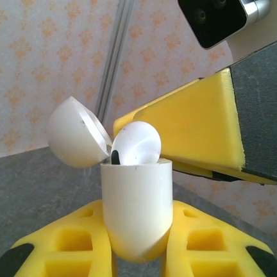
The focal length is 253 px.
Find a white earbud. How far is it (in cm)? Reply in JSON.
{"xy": [137, 141], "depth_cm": 7.5}
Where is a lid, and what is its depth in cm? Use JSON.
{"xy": [71, 134], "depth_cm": 9.0}
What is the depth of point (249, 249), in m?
0.064
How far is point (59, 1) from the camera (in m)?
0.663
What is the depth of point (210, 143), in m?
0.086
